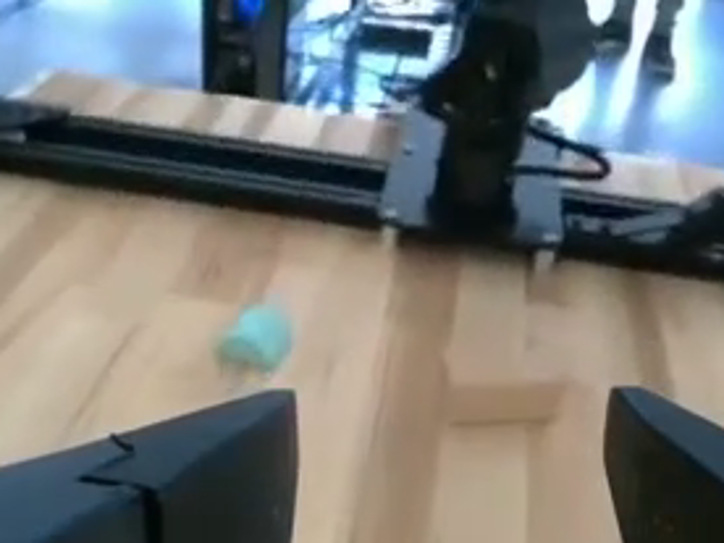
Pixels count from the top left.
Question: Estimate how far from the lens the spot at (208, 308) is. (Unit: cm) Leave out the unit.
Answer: 51.4

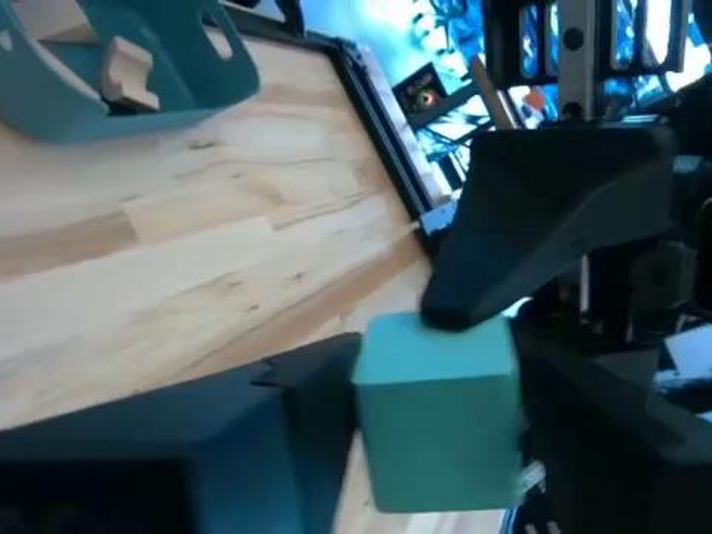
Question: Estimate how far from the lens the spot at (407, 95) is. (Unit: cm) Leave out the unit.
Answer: 269.9

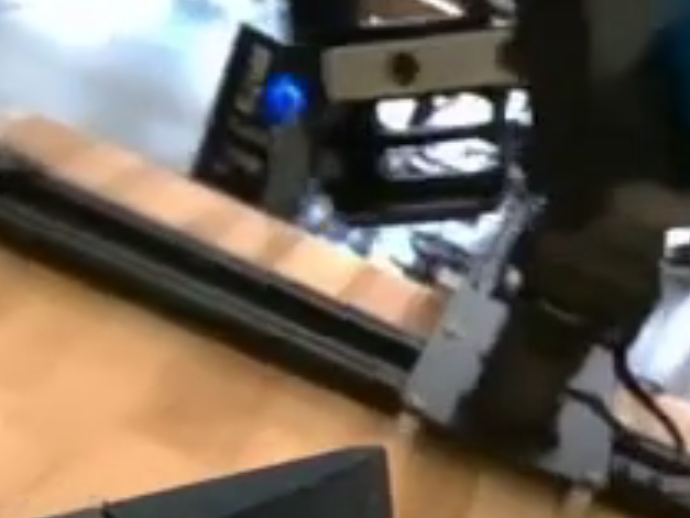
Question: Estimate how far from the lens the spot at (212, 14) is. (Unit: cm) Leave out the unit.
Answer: 441.1

